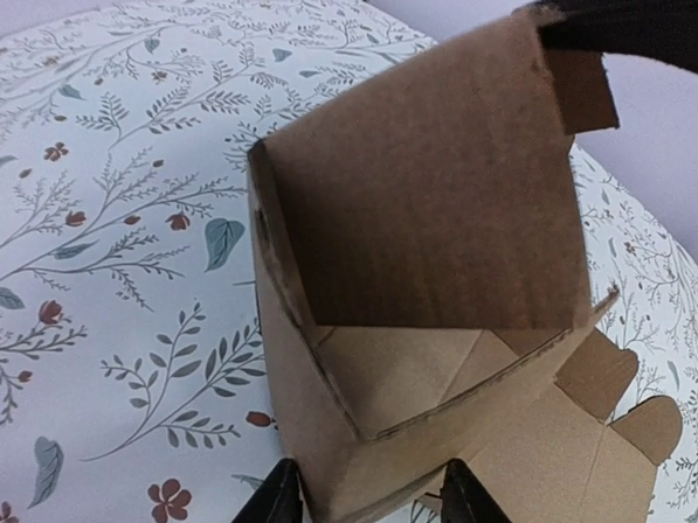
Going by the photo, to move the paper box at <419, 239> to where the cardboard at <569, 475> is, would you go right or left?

right

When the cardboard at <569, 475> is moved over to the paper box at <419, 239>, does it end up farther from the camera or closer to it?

closer

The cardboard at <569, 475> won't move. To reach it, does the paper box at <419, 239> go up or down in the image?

down

